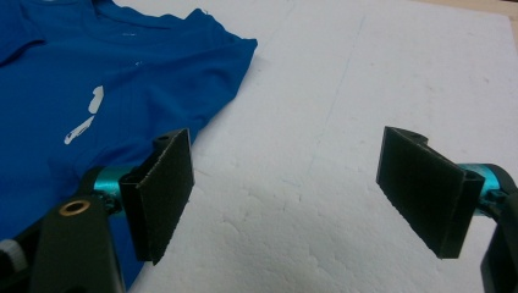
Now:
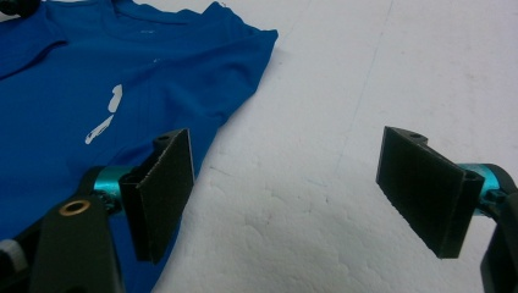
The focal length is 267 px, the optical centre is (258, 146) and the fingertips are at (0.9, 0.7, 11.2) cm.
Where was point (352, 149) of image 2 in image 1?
[324, 152]
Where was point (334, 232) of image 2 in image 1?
[305, 228]
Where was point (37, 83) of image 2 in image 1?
[12, 82]
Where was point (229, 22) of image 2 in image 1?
[211, 29]
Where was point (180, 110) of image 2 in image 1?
[161, 112]
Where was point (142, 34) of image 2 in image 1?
[124, 37]
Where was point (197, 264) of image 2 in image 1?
[176, 259]
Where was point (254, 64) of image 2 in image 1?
[234, 71]
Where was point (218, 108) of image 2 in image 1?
[199, 111]
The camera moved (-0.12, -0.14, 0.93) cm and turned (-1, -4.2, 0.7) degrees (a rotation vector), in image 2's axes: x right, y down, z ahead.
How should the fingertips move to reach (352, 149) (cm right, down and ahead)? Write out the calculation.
Match in image 1: (324, 152)
Lens distortion: small
Corrected for the turn = (324, 152) rotated by (1, 4.2, -0.7) degrees = (345, 146)
Parallax in x = 345 - 352 = -7 px, too small to triangulate
Depth ≈ 14.9 cm
Right of the camera = (x - centre x) · depth / focal length = (352 - 258) · 14.9 / 267 = 5.2 cm
Down from the camera = (y - centre y) · depth / focal length = (149 - 146) · 14.9 / 267 = 0.2 cm
Offset = (right, down, depth) - fingertips = (5.2, 0.2, 14.9) - (0.9, 0.7, 11.2) = (4.3, -0.5, 3.7) cm
Between the fingers? no
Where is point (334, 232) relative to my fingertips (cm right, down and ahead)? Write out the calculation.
Match in image 1: (305, 228)
Lens distortion: small
Corrected for the turn = (305, 228) rotated by (1, 4.2, -0.7) degrees = (326, 223)
Parallax in y = 223 - 232 = -9 px, too small to triangulate
Depth ≈ 12.3 cm
Right of the camera = (x - centre x) · depth / focal length = (334 - 258) · 12.3 / 267 = 3.5 cm
Down from the camera = (y - centre y) · depth / focal length = (232 - 146) · 12.3 / 267 = 4.0 cm
Offset = (right, down, depth) - fingertips = (3.5, 4.0, 12.3) - (0.9, 0.7, 11.2) = (2.6, 3.3, 1.1) cm
Between the fingers? no
